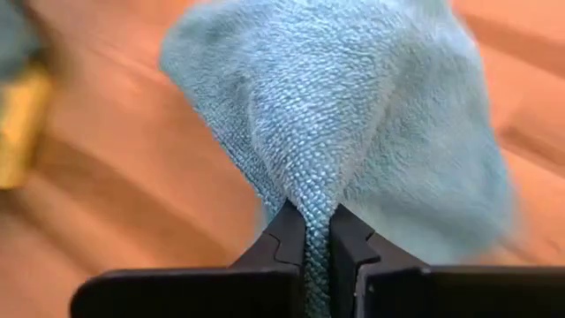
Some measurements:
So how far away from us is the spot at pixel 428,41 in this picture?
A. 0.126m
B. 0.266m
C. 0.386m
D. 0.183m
A
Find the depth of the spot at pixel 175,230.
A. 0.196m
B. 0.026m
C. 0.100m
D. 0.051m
A
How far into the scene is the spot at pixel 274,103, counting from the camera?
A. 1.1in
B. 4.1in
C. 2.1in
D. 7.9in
B
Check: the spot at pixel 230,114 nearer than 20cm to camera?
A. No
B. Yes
B
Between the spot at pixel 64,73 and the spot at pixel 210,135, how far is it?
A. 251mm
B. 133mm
B
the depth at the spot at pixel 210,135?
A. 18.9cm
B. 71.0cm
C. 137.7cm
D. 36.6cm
A
